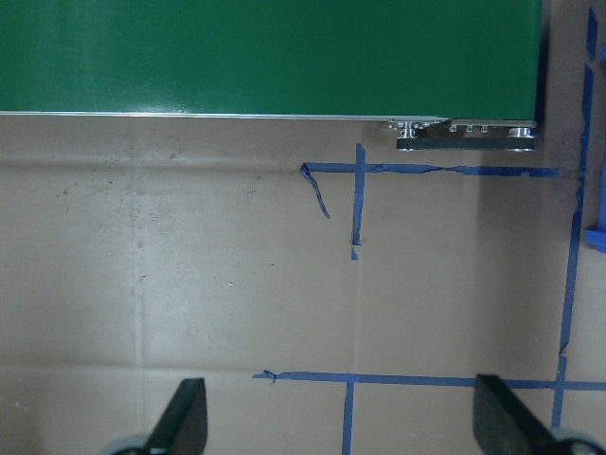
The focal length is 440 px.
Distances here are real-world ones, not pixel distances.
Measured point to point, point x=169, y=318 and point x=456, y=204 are 34.8 centimetres apart.
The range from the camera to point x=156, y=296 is 50.5 centimetres.
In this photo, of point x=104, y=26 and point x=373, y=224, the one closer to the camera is point x=104, y=26.
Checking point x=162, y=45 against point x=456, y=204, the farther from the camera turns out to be point x=456, y=204.
